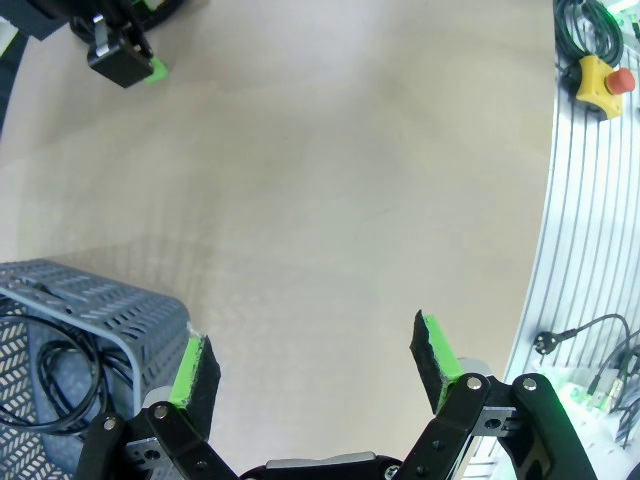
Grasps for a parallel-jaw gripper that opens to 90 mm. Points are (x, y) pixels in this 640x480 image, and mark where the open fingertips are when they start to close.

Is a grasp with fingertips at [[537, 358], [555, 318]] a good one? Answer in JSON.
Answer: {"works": true}

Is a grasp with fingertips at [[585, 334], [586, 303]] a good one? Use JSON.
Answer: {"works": false, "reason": "slips"}

